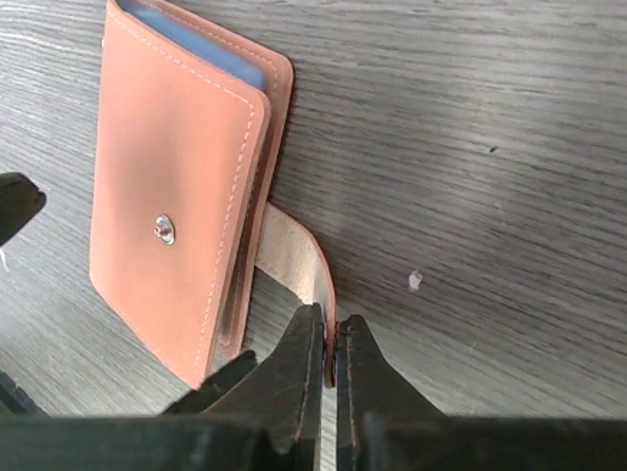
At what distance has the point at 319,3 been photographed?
5.43 inches

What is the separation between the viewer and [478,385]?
134 millimetres

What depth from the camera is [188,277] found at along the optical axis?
17.0cm

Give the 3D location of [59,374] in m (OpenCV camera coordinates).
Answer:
(-0.142, 0.078, 0.319)

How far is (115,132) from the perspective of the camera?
18.2cm

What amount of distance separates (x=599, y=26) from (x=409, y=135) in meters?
0.04

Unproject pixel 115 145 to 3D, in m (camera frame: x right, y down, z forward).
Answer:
(-0.063, -0.029, 0.184)

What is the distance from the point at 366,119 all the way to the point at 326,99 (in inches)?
0.52

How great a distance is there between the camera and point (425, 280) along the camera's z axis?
0.14m

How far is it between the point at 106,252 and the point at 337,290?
9.4 cm

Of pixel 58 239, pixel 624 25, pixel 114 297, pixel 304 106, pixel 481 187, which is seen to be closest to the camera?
pixel 624 25

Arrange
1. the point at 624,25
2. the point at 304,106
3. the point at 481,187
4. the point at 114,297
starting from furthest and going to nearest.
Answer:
1. the point at 114,297
2. the point at 304,106
3. the point at 481,187
4. the point at 624,25

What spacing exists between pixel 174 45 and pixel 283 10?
31mm

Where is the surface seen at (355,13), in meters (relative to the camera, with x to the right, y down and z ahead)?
(0.010, -0.052, 0.132)

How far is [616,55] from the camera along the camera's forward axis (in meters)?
0.10

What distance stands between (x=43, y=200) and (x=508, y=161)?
0.15 metres

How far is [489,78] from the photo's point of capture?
0.11m

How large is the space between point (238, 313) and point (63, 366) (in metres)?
0.18

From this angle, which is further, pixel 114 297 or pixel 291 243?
pixel 114 297

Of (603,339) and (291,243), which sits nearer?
(603,339)

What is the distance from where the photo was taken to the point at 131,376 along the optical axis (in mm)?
259

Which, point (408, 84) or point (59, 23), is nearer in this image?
point (408, 84)

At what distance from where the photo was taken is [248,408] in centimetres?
8.3
